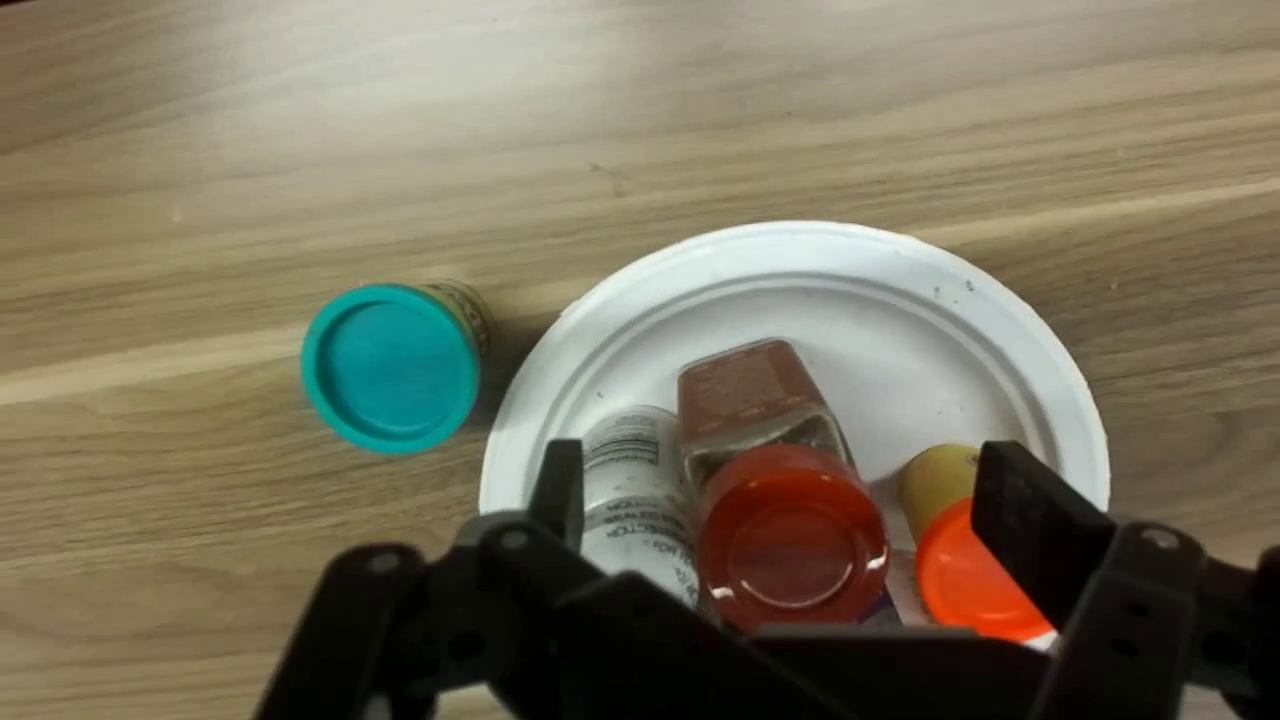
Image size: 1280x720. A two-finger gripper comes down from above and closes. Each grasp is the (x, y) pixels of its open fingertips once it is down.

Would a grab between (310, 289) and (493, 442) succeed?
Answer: Yes

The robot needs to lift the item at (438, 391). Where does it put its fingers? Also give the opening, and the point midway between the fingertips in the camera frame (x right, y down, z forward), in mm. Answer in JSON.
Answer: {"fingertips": [[346, 258], [495, 429]], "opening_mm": 73, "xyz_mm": [-72, -6, 240]}

